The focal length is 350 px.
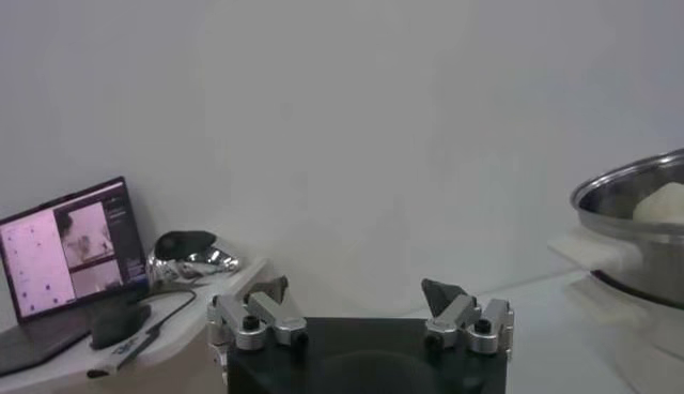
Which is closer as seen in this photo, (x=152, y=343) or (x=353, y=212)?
(x=152, y=343)

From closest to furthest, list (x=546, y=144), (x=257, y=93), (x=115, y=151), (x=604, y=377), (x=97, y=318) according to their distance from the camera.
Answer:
1. (x=604, y=377)
2. (x=97, y=318)
3. (x=546, y=144)
4. (x=257, y=93)
5. (x=115, y=151)

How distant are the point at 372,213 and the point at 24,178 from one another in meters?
0.813

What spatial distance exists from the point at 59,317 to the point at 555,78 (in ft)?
3.649

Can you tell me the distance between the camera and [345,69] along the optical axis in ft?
2.206

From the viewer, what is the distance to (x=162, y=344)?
439 millimetres

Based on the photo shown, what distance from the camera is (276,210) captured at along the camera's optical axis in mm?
737

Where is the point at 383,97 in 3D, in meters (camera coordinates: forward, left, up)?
(0.671, -0.075, 0.191)

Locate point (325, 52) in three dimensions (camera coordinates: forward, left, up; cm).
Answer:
(67.3, 3.5, 27.8)

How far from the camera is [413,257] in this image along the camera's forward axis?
0.712 meters

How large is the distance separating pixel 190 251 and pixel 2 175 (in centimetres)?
52.5

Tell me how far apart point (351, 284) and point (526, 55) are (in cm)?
54.7

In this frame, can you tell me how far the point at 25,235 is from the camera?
815 mm

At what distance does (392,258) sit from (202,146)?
1.510 feet

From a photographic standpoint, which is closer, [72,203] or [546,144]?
[546,144]

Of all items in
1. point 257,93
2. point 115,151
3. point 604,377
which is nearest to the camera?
point 604,377

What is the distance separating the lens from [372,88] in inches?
26.41

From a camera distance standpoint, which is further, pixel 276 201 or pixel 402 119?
pixel 276 201

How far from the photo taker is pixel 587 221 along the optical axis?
361 mm

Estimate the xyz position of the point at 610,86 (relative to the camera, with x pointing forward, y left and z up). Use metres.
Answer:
(0.609, -0.468, 0.196)

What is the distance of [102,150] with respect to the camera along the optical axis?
2.533 ft

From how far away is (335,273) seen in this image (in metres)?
0.741

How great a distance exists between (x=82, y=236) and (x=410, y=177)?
29.17 inches
